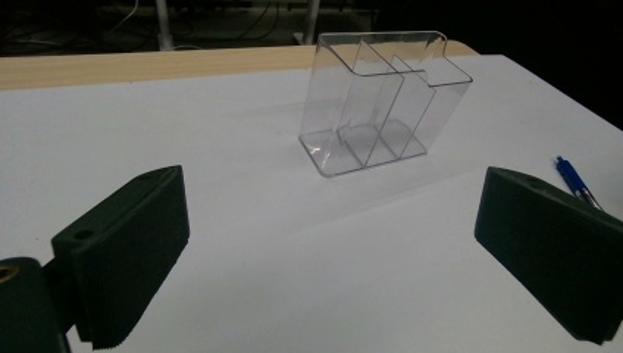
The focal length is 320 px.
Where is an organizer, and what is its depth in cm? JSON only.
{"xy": [388, 87], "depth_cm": 22.8}
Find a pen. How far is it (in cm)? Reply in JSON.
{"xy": [578, 187], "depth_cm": 32.7}
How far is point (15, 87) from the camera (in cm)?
31.7
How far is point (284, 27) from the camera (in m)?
1.920
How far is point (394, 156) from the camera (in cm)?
30.8
